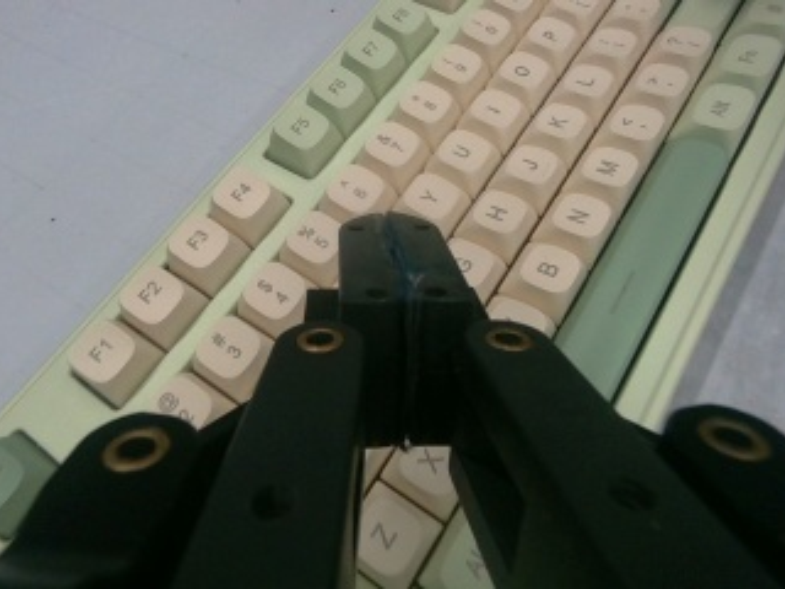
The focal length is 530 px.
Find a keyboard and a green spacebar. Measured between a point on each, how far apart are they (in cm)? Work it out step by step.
Keyboard: at (567, 126), depth ~ 15.6 cm
Green spacebar: at (607, 325), depth ~ 12.8 cm
Gap across the image ~ 5.7 cm
Depth gap = 15.6 - 12.8 = 2.8 cm
Distance = sqrt(gap across the image**2 + depth gap**2) = sqrt(5.7**2 + 2.8**2) = 6.4 cm
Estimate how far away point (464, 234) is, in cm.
14.6
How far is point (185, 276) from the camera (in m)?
0.147
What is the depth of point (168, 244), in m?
0.146
